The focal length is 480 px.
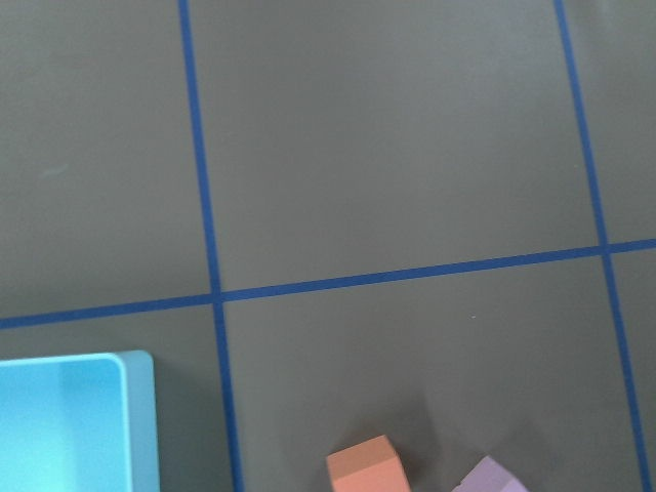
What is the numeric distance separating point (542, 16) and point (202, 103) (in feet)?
1.239

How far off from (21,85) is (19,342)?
0.825 ft

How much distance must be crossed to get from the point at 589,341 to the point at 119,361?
44.5 centimetres

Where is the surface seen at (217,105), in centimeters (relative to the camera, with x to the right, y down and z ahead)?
(-11.1, -14.5, 48.1)

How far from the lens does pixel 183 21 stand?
486 millimetres

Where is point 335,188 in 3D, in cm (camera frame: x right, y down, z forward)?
(0.8, -6.1, 48.2)

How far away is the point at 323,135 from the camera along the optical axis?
0.486 meters

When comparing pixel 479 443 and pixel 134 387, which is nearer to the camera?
pixel 134 387

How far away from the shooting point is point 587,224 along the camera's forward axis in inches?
19.65

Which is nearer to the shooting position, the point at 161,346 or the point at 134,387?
the point at 134,387

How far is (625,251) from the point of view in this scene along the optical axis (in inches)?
19.66

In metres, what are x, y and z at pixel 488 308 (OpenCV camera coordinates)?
(0.162, 0.061, 0.482)

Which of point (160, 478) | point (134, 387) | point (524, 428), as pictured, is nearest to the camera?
point (134, 387)

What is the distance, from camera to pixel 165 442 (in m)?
0.449

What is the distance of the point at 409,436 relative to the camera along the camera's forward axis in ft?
1.523

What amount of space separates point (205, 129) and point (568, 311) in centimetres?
41.3

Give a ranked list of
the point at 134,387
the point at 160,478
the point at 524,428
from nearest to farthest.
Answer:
the point at 134,387 < the point at 160,478 < the point at 524,428

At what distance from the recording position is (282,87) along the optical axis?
48.8 centimetres

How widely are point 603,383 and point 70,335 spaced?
0.529 metres

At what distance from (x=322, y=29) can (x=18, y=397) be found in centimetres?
46.6

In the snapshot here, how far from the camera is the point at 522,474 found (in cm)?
47.0

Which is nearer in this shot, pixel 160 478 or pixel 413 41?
pixel 160 478

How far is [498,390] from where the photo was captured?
475mm
